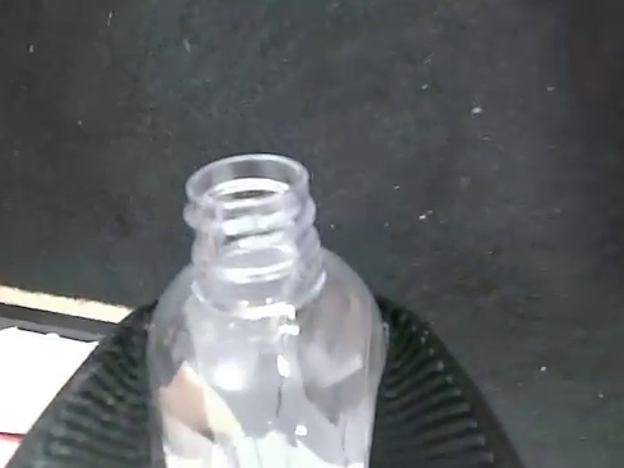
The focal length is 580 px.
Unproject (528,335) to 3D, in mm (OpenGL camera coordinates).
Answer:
(67, -31, -182)

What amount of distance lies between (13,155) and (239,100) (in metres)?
0.07

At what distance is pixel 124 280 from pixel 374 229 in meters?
0.08

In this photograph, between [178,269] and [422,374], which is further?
[178,269]

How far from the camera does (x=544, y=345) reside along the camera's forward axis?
0.18 meters

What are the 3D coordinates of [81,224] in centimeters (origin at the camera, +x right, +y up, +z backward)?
(-6.9, 0.3, -17.3)

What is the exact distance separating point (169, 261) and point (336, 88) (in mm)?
74

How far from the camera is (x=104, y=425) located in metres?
0.09

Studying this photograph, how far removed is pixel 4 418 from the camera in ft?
0.66

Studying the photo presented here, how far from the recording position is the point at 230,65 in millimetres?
146

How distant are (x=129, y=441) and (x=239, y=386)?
2.2 centimetres

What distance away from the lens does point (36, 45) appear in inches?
5.74

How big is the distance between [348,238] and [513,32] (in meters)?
0.07

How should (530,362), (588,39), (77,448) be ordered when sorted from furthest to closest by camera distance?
(530,362) > (588,39) > (77,448)

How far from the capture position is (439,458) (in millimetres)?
87

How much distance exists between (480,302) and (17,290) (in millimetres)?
149

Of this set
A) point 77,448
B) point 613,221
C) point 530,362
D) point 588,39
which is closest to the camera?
point 77,448

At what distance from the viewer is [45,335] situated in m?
0.20

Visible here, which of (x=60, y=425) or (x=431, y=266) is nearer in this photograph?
(x=60, y=425)

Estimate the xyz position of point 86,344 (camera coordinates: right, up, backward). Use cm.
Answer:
(-7.7, -3.8, -19.6)

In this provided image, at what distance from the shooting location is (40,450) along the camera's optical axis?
85mm

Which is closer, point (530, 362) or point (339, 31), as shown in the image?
point (339, 31)

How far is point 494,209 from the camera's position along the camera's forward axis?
161mm
